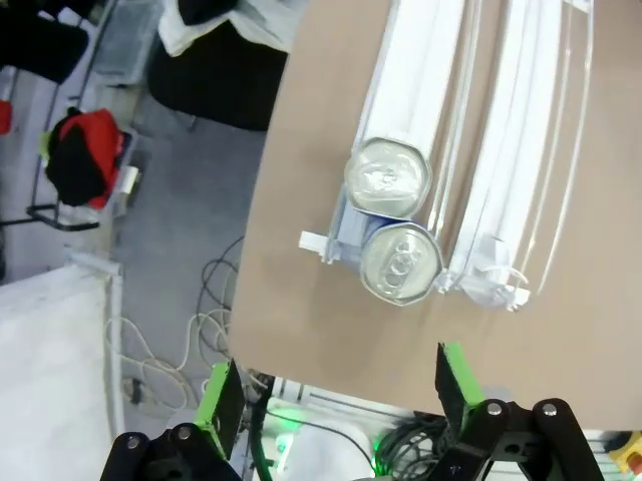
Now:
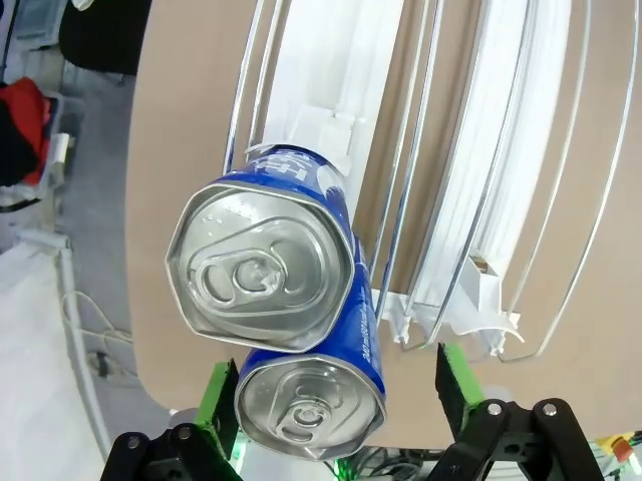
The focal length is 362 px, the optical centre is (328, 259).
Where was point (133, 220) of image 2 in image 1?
[260, 199]
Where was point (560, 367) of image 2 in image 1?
[569, 341]
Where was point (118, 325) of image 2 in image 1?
[159, 355]
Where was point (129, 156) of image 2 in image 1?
[264, 154]
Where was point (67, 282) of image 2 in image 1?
[114, 307]
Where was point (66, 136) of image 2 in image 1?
[135, 170]
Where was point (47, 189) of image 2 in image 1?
[110, 216]
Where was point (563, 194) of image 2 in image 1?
[555, 197]
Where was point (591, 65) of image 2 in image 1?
[571, 108]
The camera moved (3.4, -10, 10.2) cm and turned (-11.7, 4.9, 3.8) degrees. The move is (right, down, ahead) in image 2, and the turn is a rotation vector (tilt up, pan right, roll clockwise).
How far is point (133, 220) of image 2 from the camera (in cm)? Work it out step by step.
In image 1: (260, 199)
Lens distortion: too large to triangulate
Depth ~ 23.6 cm
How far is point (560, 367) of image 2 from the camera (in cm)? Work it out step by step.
In image 1: (569, 341)
Lens distortion: too large to triangulate
Depth ~ 28.5 cm
